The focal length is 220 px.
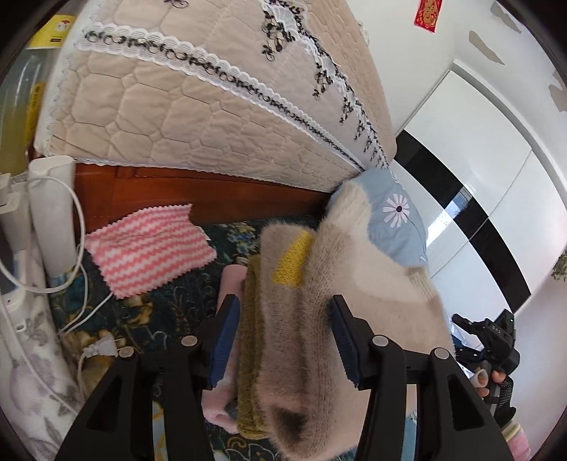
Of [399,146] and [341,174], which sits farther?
[399,146]

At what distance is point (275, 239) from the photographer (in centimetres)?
16.2

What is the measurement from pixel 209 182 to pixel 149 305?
23.5 centimetres

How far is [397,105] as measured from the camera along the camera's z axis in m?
1.065

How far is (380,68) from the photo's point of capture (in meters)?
0.649

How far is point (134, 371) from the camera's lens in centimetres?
5.2

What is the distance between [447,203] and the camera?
4.575 ft

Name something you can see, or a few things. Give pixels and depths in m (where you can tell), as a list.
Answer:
- quilted beige headboard (213,99): 0.225 m
- olive knit (248,355)
- pink striped cloth (149,252): 0.283 m
- white wardrobe (478,177)
- fuzzy beige sweater (319,319)
- pink garment (227,284)

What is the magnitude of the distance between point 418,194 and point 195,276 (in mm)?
1778

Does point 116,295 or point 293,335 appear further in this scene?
point 116,295

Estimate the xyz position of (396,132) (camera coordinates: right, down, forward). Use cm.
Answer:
(94.6, -92.8, 146.6)

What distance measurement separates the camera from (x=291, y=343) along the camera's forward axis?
0.118 metres

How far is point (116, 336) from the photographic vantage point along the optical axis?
0.193 meters

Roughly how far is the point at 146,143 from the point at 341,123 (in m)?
0.440

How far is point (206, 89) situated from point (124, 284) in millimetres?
276

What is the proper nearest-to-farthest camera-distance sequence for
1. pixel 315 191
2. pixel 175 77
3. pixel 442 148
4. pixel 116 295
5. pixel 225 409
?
pixel 175 77 → pixel 225 409 → pixel 116 295 → pixel 315 191 → pixel 442 148

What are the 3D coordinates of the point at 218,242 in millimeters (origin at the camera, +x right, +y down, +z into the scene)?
(-133, -4, 444)

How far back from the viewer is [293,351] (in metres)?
0.115
